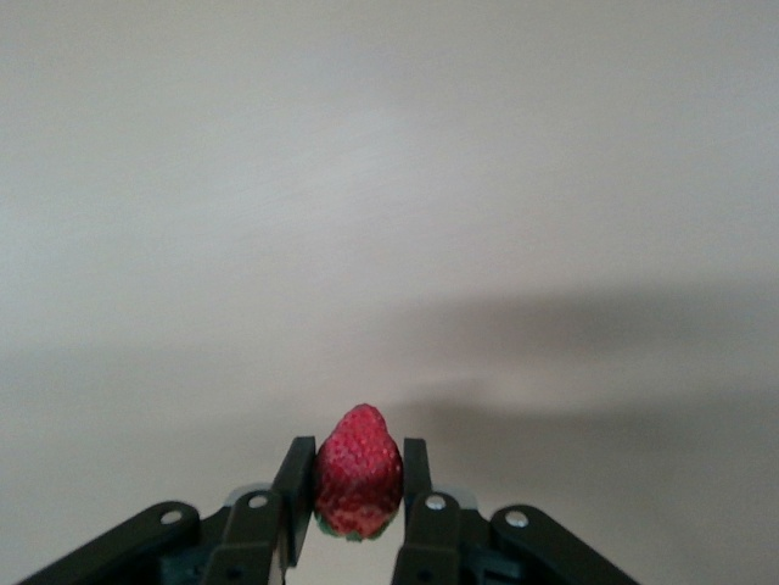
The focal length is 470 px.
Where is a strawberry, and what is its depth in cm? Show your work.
Position in the image: (358, 473)
Edge pixels: (358, 405), (358, 540)
Size in pixels = 540 - 405 = 135 px
True size ≈ 4.1 cm
Distance from the camera = focal length × true size / size in pixels = 470 × 4.1 / 135 = 14.3 cm
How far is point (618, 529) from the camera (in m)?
0.219
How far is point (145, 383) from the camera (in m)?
0.251
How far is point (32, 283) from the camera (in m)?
0.255
